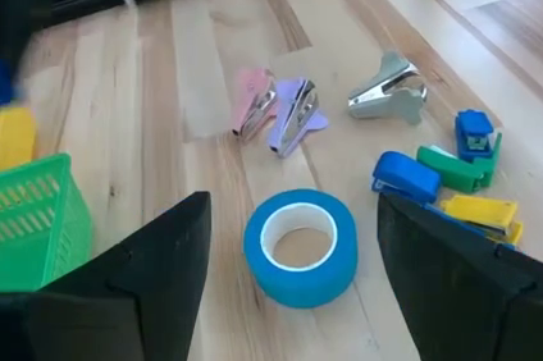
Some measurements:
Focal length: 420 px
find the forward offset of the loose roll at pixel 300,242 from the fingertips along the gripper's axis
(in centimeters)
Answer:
~11.8 cm
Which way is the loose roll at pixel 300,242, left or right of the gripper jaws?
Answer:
right
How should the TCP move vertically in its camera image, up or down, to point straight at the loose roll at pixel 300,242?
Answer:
down
